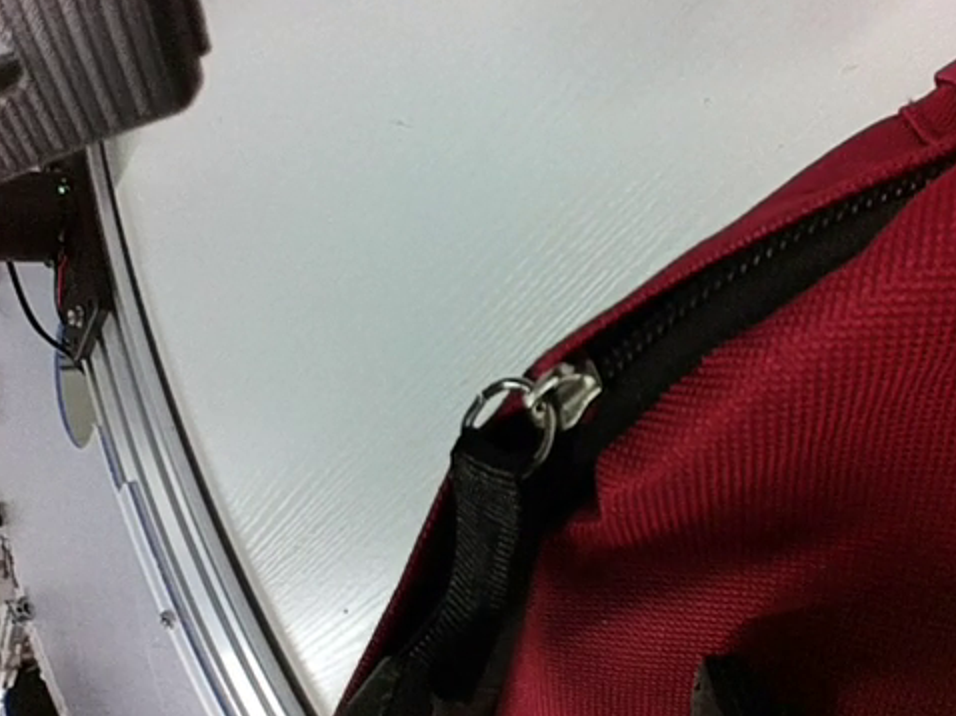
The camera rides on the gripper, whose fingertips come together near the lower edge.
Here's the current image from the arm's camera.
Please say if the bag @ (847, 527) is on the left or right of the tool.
right
